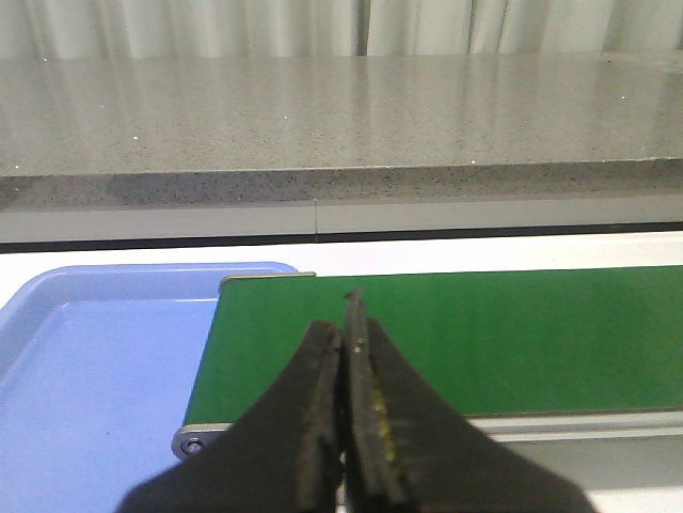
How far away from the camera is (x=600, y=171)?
585 mm

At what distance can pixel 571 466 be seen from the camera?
35.6cm

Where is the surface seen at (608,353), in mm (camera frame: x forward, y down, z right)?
(352, 80, 178)

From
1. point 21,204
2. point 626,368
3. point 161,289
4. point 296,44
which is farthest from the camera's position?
point 296,44

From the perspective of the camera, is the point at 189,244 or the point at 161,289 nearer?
the point at 161,289

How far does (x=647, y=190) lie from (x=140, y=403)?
0.564m

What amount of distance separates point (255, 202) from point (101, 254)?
0.182 meters

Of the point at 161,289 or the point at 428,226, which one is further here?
the point at 428,226

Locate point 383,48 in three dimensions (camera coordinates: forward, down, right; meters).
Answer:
(1.114, -0.390, 0.087)

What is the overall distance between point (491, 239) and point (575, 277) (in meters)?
0.190

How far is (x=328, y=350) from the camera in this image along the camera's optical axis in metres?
0.101

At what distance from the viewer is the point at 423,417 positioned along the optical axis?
0.075 m

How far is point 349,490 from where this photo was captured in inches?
3.33

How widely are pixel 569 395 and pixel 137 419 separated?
29.8 cm

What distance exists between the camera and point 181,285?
1.667 ft

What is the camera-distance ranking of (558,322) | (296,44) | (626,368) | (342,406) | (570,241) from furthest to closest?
(296,44)
(570,241)
(558,322)
(626,368)
(342,406)

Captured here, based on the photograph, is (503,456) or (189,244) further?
(189,244)

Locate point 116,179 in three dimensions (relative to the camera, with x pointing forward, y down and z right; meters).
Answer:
(0.560, -0.057, -0.240)

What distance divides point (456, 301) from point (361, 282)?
0.077 metres

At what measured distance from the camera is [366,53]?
1.123 m

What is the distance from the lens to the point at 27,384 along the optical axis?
1.371ft

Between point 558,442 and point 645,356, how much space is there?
85mm

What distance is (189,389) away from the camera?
1.350 ft
